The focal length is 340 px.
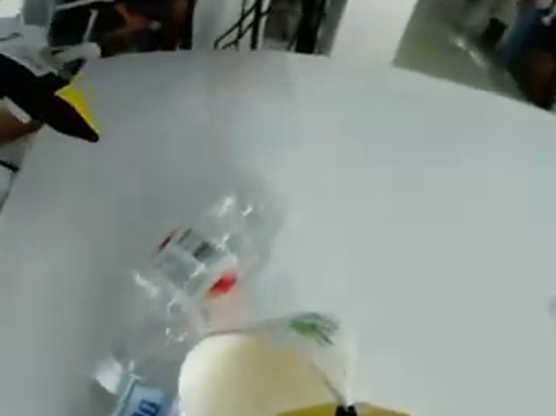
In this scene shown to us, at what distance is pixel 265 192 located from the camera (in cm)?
31.6

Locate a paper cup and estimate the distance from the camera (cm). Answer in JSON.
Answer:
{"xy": [262, 379], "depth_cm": 11.4}

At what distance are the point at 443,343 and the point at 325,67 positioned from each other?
0.420 metres

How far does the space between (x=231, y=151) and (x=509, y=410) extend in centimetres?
35.3

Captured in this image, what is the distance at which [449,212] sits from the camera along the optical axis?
0.329 m

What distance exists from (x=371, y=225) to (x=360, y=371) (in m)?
0.136

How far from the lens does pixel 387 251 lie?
0.945 feet

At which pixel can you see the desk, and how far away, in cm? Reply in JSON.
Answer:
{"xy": [452, 231], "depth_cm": 31.2}

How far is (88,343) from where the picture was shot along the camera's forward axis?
0.690 ft

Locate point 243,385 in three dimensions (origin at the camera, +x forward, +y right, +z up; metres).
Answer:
(0.118, -0.015, -0.066)

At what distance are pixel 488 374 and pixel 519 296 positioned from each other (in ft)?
0.324

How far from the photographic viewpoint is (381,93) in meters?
0.466

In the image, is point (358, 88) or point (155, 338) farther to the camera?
point (358, 88)

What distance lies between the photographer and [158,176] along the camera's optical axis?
0.317 m

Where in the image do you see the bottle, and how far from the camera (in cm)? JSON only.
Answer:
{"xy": [197, 260], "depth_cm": 20.4}

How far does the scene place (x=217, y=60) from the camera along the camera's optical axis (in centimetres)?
47.3

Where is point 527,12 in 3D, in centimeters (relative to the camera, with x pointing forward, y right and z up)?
(233.5, 229.5, 208.9)

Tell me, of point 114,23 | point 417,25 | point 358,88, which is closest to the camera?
point 358,88

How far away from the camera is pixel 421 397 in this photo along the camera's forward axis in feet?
0.677

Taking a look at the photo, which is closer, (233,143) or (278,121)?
(233,143)
